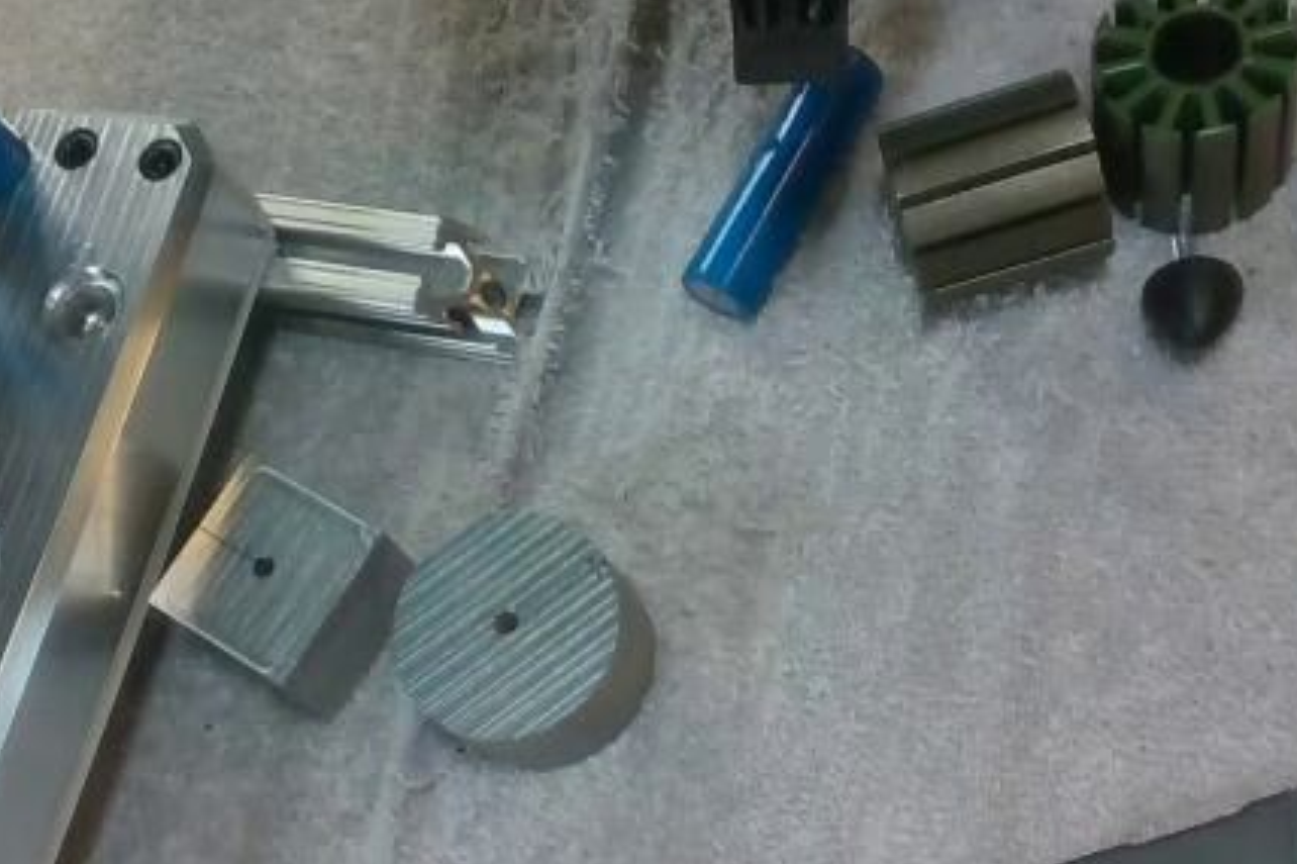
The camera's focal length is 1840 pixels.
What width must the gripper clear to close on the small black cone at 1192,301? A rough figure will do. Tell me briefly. Around 2 centimeters, I'd say.
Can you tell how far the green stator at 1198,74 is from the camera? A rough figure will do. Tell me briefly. Looks like 37 centimeters.
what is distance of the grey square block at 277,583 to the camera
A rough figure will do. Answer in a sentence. I'd estimate 40 centimeters.
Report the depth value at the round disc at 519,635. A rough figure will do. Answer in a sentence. It's 38 centimeters away.
